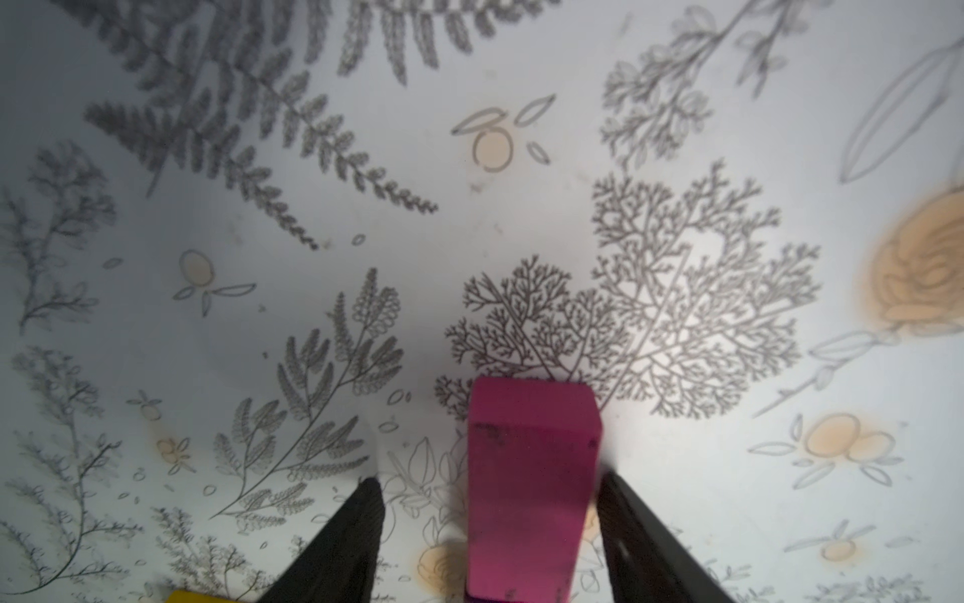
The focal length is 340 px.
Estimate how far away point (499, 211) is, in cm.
6.8
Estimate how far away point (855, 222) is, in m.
0.063
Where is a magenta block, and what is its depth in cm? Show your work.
Position in the image: (533, 421)
Opposite edges: (468, 487), (591, 495)
Size in the image = √((591 - 468)² + (495 - 487)²) = 123 px
Actual size ≈ 2.8 cm
Depth = focal length · actual size / size in the image = 340 · 2.8 / 123 = 7.7 cm
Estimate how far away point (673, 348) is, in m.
0.076
